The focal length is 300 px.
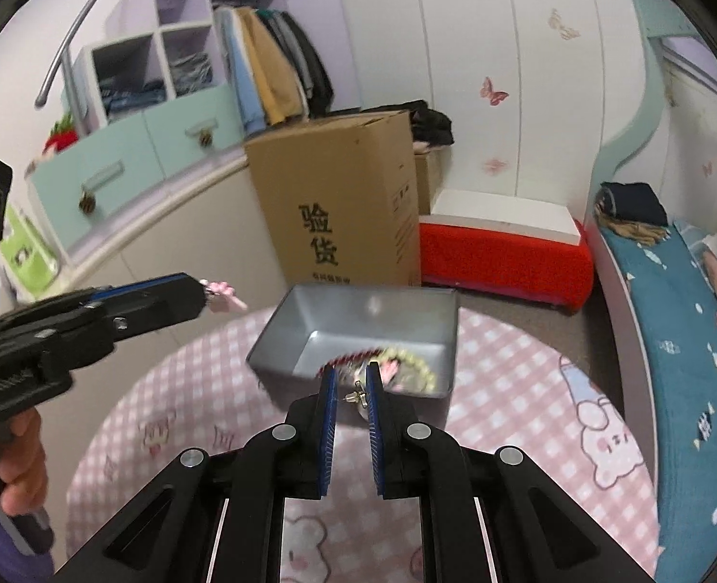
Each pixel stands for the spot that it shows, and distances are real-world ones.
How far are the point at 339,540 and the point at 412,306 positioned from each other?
191 millimetres

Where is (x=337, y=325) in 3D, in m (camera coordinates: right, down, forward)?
(-0.020, 0.033, 0.287)

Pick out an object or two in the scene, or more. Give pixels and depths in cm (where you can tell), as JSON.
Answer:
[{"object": "small metal earring", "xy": [356, 397]}, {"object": "cardboard box", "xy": [340, 197], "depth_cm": 80.4}, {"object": "red bench", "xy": [503, 258], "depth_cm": 109.6}, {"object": "grey tin", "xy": [354, 316], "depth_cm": 27.1}, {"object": "pale bead bracelet", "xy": [413, 363]}]

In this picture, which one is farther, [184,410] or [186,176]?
[186,176]

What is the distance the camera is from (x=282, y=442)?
71 mm

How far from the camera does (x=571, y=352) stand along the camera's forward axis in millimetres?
978

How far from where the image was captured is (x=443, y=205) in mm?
1219

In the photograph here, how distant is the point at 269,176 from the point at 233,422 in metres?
0.799

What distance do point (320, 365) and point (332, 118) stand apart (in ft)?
2.924

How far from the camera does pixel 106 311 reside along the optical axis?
0.254ft

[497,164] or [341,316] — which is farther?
[497,164]

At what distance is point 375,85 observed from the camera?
115.8cm

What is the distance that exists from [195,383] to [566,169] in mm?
1519

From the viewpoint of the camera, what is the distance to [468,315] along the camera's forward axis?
0.955 feet

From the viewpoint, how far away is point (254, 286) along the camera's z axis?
40.29 inches

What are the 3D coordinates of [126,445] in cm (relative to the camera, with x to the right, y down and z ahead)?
(-24.6, 16.1, 21.1)

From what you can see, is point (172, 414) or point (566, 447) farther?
point (172, 414)

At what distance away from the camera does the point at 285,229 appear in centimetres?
98.6
